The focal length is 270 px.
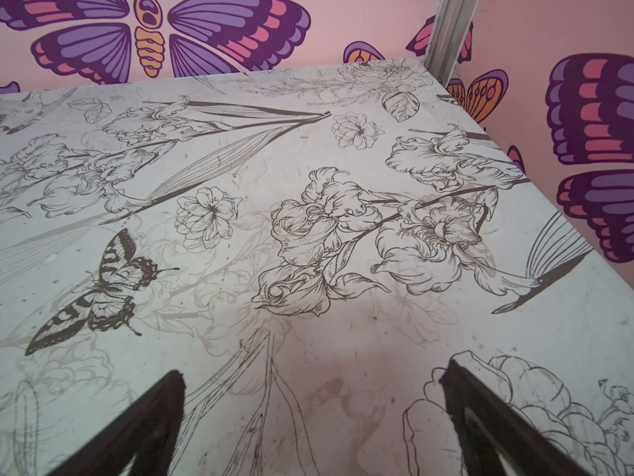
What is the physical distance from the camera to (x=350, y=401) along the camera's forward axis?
0.151m

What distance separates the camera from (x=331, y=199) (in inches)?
9.27

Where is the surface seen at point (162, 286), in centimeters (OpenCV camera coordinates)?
(-10.8, 3.2, 18.8)

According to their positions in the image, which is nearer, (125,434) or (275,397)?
(125,434)

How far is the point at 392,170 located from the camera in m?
0.257

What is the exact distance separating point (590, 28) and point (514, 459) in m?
0.331

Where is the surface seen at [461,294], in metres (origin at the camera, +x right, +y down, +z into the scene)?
(0.099, 0.036, 0.186)

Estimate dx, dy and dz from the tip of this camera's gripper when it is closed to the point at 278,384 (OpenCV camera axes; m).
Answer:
(-0.020, 0.030, 0.059)

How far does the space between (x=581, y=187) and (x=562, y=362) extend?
183mm

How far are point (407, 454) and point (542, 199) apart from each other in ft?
0.739

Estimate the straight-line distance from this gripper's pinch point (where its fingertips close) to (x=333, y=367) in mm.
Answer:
70

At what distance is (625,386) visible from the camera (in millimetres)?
156

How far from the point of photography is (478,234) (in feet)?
0.704

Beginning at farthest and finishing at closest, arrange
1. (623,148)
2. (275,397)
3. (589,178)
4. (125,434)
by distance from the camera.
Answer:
(589,178), (623,148), (275,397), (125,434)

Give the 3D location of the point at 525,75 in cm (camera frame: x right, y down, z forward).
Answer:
(23.0, -16.9, 29.4)

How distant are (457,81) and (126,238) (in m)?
0.467

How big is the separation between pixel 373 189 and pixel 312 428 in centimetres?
17.6

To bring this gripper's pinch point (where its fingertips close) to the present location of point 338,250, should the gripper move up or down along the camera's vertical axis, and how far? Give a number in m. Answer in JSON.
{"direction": "up", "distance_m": 0.040}

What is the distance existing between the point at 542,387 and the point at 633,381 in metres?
0.054

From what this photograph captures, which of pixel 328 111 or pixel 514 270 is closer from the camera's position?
pixel 514 270

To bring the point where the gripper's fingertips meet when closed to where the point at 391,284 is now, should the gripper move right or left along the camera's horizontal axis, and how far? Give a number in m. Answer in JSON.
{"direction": "right", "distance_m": 0.054}

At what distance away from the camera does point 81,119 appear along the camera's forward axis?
30.1 cm

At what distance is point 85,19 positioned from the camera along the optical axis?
1.006ft

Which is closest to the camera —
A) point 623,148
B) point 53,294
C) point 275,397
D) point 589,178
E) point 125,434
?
point 125,434

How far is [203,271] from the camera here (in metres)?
0.194

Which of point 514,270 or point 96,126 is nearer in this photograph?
point 514,270

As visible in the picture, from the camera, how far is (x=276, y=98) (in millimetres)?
329
